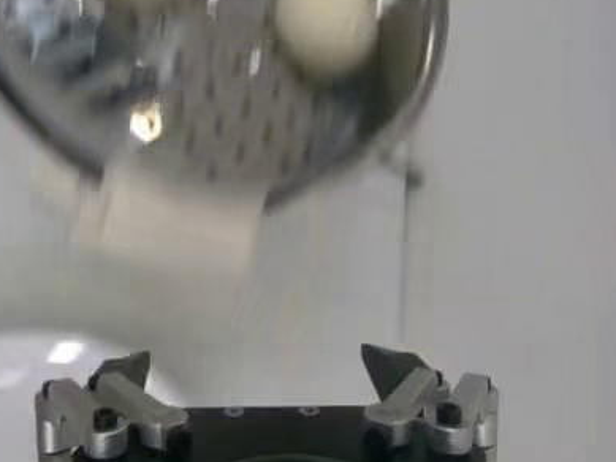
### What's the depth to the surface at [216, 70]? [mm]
335 millimetres

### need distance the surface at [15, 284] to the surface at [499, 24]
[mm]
539 millimetres

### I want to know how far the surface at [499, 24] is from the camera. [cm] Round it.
58 centimetres

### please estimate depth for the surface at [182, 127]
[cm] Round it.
32 centimetres

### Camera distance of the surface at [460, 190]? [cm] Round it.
56 centimetres

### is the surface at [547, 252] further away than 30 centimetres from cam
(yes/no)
yes

